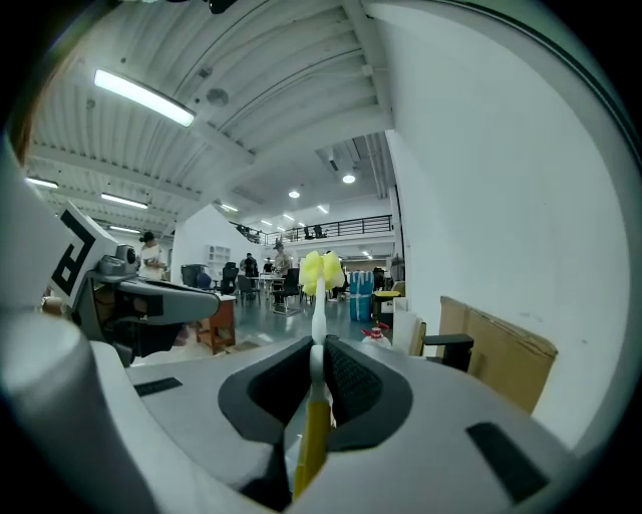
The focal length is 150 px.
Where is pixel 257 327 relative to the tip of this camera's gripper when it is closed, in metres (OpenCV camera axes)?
(-1.105, 1.120, 2.315)

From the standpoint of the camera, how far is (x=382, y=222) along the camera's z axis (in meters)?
7.010

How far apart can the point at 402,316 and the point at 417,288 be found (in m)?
0.352

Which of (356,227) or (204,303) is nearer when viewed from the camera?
(204,303)

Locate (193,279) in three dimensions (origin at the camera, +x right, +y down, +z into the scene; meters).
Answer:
(-3.131, 0.454, 3.055)

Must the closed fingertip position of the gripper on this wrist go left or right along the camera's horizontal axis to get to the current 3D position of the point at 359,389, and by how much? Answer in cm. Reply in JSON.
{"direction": "right", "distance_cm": 2.7}

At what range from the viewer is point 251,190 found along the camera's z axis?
6.020 m

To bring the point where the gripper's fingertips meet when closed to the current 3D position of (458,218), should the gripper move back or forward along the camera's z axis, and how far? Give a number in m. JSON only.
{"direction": "forward", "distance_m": 0.305}

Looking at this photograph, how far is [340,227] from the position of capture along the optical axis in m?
7.137

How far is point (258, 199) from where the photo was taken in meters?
6.462

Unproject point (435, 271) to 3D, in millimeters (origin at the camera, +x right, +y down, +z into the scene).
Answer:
(658, 60, 739)

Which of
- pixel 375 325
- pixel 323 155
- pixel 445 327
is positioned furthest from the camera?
pixel 323 155

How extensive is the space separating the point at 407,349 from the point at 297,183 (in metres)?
6.728

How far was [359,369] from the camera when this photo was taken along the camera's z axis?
65 millimetres

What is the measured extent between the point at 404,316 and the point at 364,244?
5952 mm

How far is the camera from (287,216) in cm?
693.5

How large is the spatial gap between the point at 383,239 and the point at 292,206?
4.562 meters

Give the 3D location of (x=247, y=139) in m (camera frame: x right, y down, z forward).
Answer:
(-1.074, -1.793, 1.732)

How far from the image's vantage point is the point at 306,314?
3296mm

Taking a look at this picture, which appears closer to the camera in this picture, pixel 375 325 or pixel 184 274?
pixel 375 325

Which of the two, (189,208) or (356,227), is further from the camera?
(356,227)

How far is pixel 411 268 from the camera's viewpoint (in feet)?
5.713

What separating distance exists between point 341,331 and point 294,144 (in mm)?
2898

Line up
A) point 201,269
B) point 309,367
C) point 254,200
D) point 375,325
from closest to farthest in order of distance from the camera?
1. point 309,367
2. point 375,325
3. point 201,269
4. point 254,200

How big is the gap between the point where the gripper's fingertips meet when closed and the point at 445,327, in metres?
0.679

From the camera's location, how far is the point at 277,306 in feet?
12.095

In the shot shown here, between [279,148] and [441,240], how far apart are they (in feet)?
7.502
